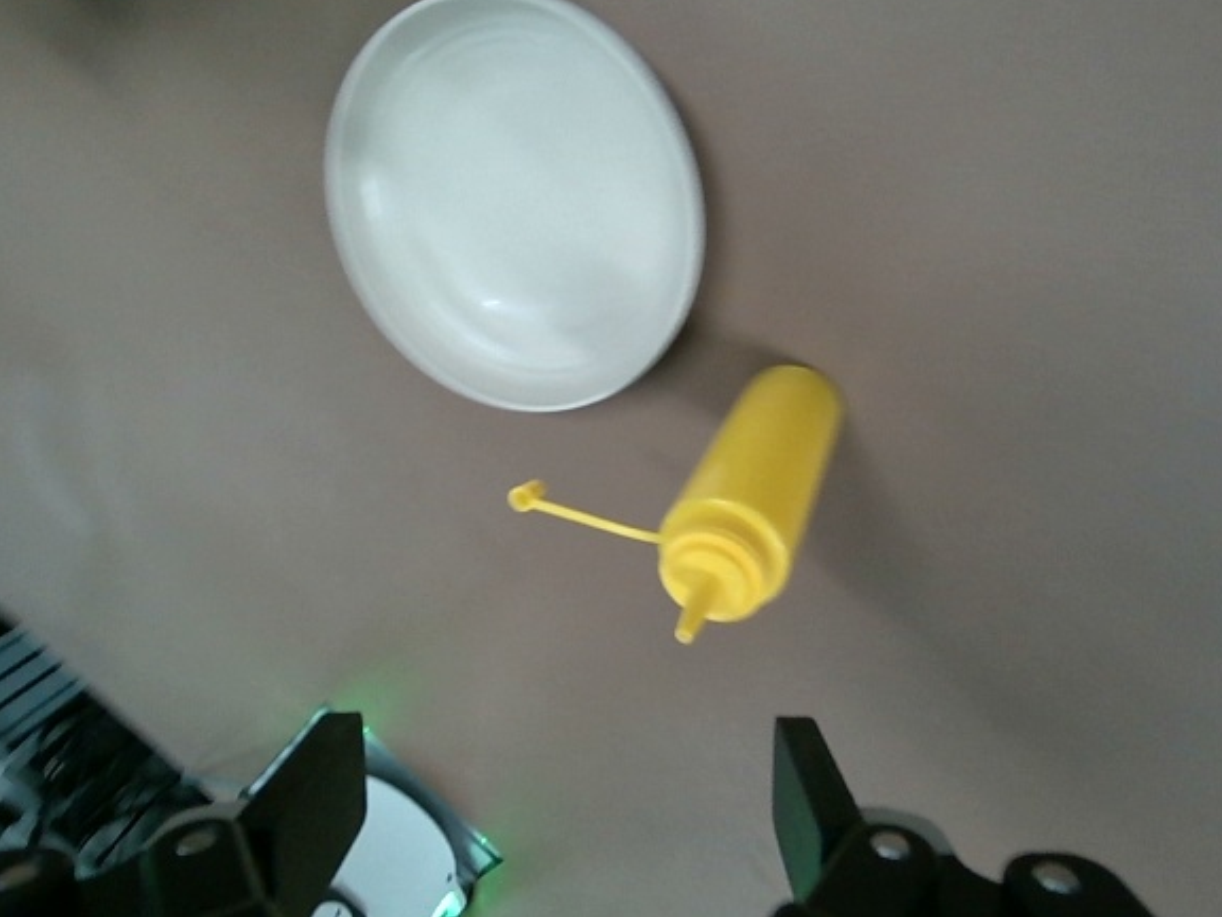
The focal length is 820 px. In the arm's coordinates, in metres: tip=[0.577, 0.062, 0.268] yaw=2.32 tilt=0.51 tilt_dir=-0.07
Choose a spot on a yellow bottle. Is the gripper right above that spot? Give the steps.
Yellow bottle: at (749, 499)
Where the gripper would land: (813, 337)
Gap right in the image ≈ 0.001 m
Gap up in the image ≈ -0.021 m
Image right, in the arm's axes = (cos(yaw), sin(yaw)) = (cos(2.32), sin(2.32)) = (-0.681, 0.732)
Image up, in the arm's axes = (-sin(yaw), cos(yaw)) = (-0.732, -0.681)
Move = gap right * image right + gap up * image up = 0.001 * (-0.681, 0.732) + (-0.021) * (-0.732, -0.681) = (0.015, 0.015) m
New position = tip + move = (0.577, 0.062) + (0.015, 0.015) = (0.592, 0.077) m
Distance to move = sqrt(0.015^2 + 0.015^2) = 0.021 m
Lined up (within 0.02 m)? 0.021 >= 0.02, so no
